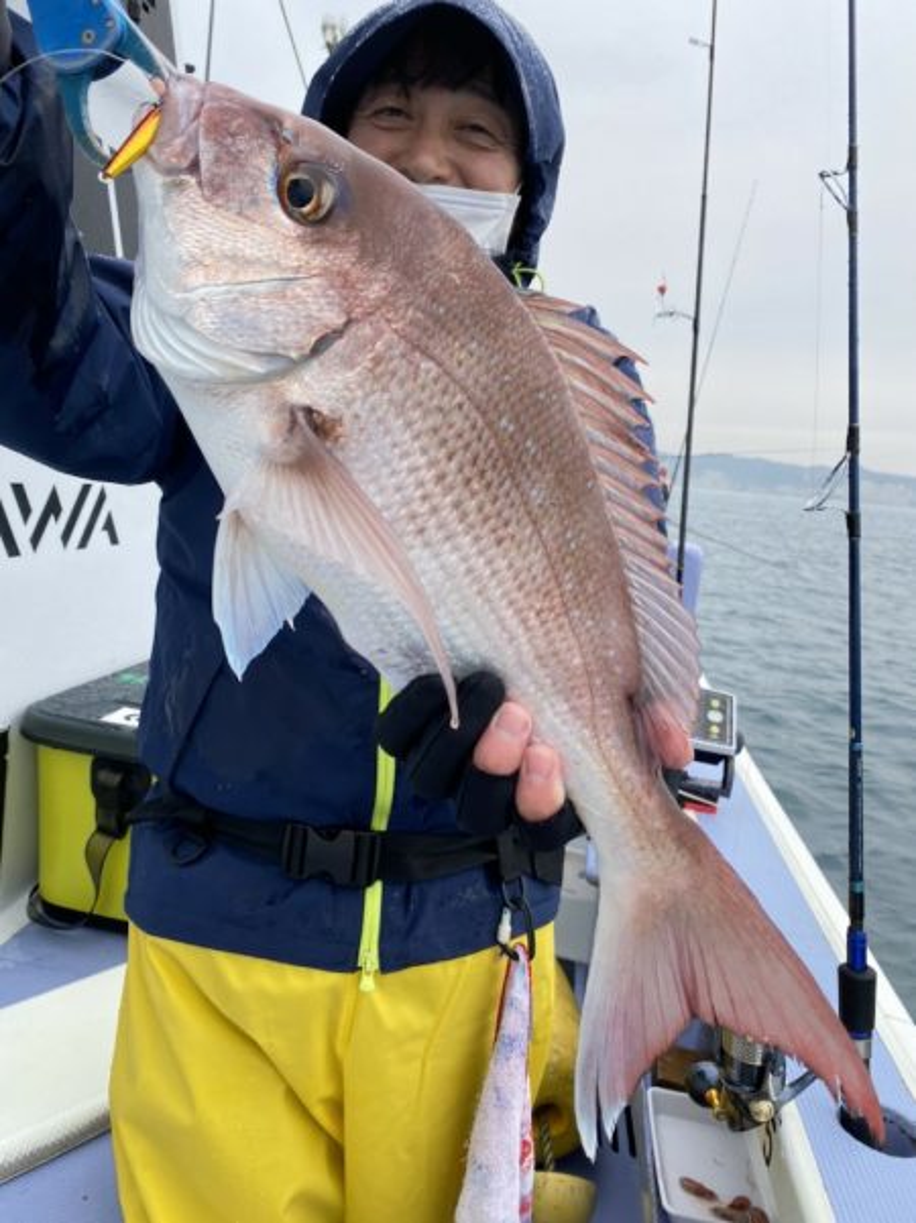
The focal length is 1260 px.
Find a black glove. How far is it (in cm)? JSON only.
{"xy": [454, 764], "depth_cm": 80.9}
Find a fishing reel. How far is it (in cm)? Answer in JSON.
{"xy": [743, 1081], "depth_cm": 110.9}
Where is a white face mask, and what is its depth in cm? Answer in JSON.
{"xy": [479, 212], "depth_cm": 98.6}
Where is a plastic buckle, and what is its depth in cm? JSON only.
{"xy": [330, 855], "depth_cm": 88.9}
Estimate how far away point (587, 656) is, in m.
0.81
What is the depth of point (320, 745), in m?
0.90
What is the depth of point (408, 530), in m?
0.76
